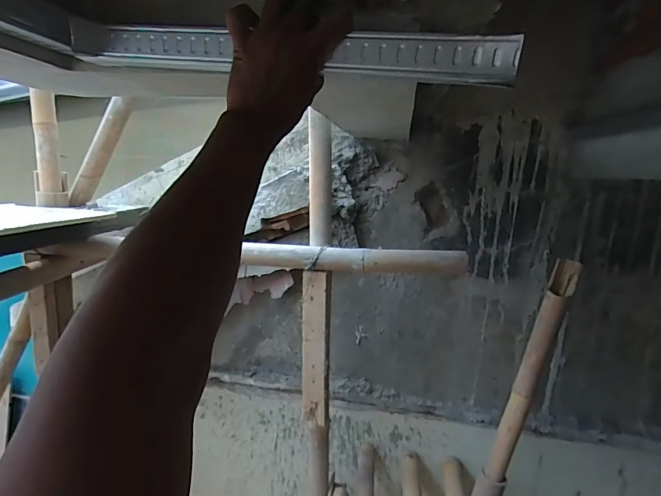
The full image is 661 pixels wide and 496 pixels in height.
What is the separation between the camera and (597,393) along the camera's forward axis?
1218 millimetres

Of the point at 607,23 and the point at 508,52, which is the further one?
the point at 607,23

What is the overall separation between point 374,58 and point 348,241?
0.91 metres

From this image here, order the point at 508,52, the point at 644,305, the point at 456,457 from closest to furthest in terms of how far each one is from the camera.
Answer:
the point at 508,52 → the point at 644,305 → the point at 456,457

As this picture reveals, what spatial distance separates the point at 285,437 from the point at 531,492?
0.85 metres

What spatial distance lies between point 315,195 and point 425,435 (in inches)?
36.20

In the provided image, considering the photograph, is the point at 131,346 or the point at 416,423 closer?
the point at 131,346

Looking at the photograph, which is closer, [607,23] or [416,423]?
[607,23]

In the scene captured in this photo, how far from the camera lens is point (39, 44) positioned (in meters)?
0.41

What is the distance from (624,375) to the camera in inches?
47.47

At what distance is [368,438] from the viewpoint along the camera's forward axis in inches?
55.43

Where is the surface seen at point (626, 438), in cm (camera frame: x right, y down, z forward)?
(92.5, 59.3, 122.6)

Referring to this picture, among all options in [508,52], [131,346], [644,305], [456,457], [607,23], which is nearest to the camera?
[131,346]

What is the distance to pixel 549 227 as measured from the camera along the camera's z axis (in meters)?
1.18

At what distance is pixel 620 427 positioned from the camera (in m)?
1.22

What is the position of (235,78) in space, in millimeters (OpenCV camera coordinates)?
(-86, -153, 355)

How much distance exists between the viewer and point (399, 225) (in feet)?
4.05

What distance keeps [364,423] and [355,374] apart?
0.629ft

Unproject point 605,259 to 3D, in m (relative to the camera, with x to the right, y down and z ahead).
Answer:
(0.800, 0.034, 1.141)

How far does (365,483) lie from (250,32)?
51.03 inches

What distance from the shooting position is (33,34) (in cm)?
40.0

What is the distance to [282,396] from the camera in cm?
143.9

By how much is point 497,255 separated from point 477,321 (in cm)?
22.1
